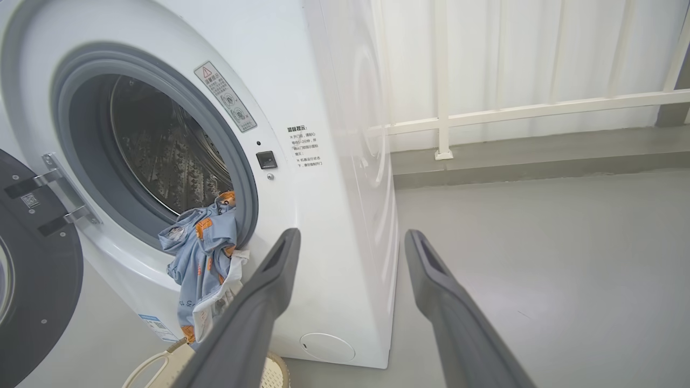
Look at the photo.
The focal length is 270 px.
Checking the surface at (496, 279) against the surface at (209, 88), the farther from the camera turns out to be the surface at (496, 279).
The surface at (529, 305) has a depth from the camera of 56.2 centimetres.
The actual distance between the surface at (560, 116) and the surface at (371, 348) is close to 114.8 centimetres.
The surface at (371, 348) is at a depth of 45.7 centimetres.
